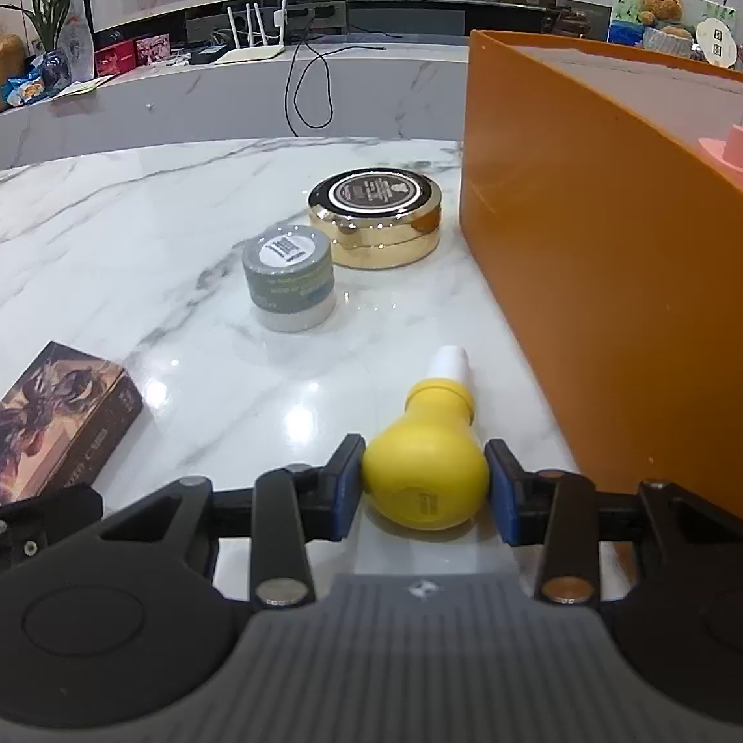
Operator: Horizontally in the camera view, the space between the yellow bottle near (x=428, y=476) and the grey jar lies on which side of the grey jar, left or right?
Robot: right
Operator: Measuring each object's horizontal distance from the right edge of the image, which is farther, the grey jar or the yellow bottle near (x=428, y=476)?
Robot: the grey jar
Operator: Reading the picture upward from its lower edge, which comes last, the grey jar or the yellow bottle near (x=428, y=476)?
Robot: the grey jar
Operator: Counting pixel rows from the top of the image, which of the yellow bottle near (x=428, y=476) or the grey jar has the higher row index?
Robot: the yellow bottle
